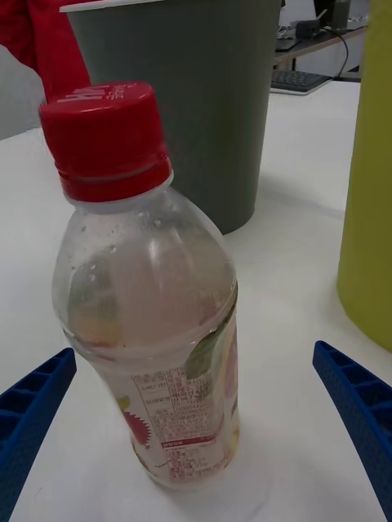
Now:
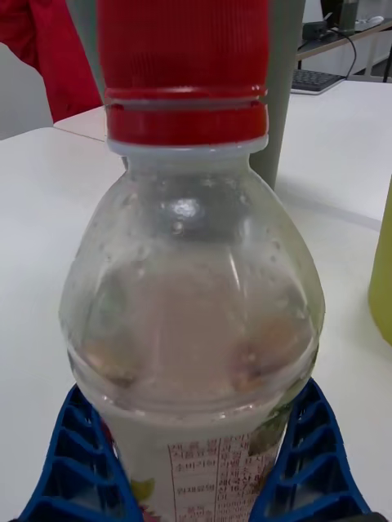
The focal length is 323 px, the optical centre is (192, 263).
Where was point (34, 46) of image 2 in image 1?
[32, 47]
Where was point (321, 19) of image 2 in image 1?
[314, 17]
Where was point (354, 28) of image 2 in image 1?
[347, 26]
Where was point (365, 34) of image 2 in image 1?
[357, 33]
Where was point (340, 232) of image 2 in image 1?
[316, 224]
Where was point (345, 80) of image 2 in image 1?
[333, 80]
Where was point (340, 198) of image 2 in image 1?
[318, 194]
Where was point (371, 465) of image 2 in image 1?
[327, 414]
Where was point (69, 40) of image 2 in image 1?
[66, 42]
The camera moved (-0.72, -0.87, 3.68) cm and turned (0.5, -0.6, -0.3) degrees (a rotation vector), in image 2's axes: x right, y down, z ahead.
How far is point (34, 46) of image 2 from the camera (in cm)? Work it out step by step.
Match in image 1: (32, 47)
Lens distortion: too large to triangulate
Depth by eye ~ 87.1 cm
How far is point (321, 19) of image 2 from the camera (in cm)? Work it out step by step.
Match in image 1: (314, 17)
Lens distortion: too large to triangulate
Depth by eye ~ 243.6 cm
